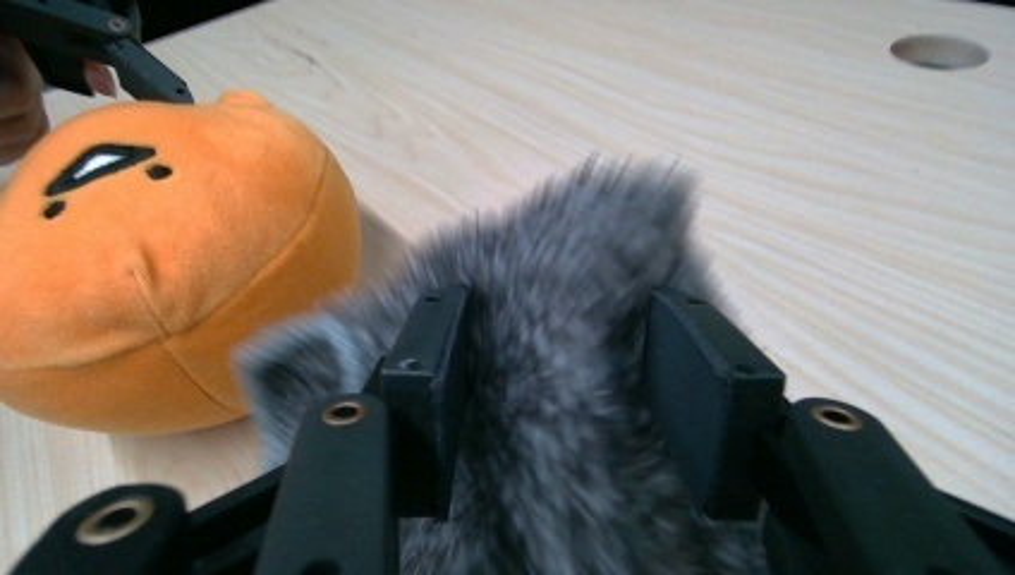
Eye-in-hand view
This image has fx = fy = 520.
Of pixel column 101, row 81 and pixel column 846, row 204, pixel column 101, row 81 is higher.
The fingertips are 7.4cm off the table.
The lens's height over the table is 16.1cm.
